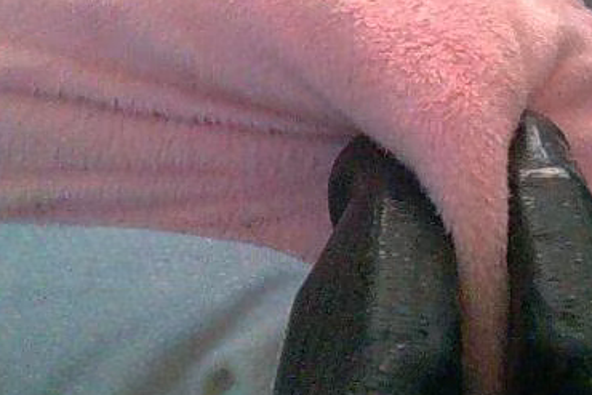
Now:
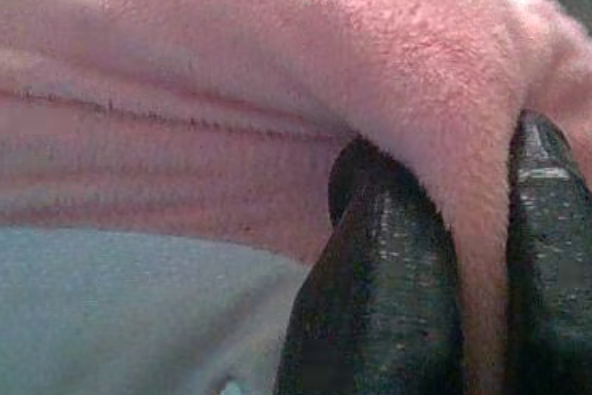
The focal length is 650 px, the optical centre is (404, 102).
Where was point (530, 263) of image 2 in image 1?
on the gripper
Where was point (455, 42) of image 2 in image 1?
moved
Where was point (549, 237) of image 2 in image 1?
on the gripper
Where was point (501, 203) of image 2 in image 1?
moved
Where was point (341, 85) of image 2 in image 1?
moved
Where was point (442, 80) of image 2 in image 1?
moved
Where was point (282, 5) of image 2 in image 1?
moved
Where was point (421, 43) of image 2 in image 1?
moved
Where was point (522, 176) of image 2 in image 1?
on the gripper
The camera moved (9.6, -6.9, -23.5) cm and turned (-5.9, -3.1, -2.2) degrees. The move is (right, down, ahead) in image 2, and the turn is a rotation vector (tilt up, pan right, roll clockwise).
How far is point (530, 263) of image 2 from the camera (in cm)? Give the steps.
In image 1: it moves with the camera, so can't triangulate
Depth ≈ 6.1 cm
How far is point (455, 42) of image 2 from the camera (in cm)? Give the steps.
In image 1: it moved, so can't triangulate
Depth ≈ 7.7 cm
